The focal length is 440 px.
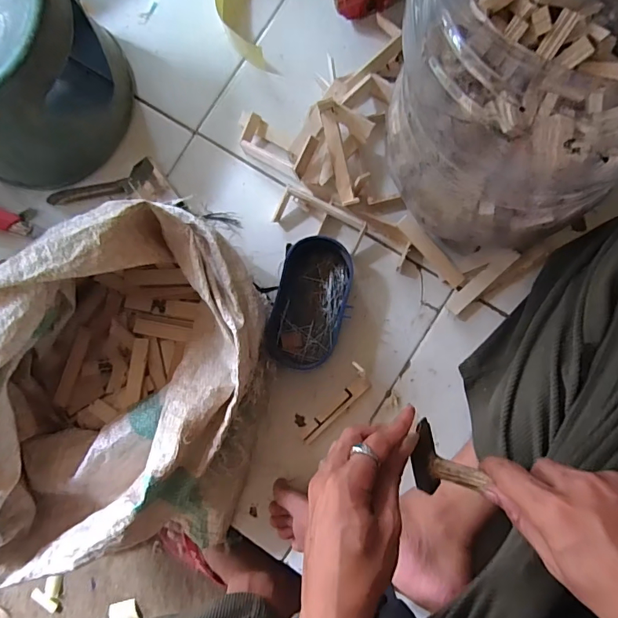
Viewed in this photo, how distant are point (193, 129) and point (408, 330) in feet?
1.284

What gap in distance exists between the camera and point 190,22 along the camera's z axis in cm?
63.1

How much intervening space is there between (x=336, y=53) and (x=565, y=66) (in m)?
0.297

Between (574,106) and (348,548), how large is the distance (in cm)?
43.7

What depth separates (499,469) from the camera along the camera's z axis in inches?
11.99

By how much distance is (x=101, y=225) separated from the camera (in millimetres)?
402

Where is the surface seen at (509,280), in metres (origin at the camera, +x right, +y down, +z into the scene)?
(0.243, -0.034, 0.537)

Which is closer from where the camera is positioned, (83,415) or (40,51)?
(40,51)

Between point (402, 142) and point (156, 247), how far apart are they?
0.880 feet

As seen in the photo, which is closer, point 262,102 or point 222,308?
point 222,308

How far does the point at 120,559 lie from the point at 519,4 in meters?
0.859

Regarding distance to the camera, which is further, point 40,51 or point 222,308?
point 40,51

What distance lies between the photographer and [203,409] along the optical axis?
1.440ft

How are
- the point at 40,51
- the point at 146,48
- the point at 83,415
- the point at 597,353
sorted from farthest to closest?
the point at 146,48 > the point at 83,415 > the point at 40,51 > the point at 597,353

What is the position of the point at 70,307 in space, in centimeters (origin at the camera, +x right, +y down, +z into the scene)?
(-27.9, -0.1, 52.5)

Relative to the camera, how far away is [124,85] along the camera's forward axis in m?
0.597

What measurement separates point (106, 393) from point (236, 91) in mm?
431

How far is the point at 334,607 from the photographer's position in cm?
27.3

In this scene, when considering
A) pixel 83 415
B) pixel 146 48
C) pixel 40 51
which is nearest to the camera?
pixel 40 51

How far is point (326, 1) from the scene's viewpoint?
1.978ft

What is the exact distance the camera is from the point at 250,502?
54.3 centimetres

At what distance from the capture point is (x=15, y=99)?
482 mm

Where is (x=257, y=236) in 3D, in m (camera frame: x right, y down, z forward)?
(-0.066, -0.093, 0.581)
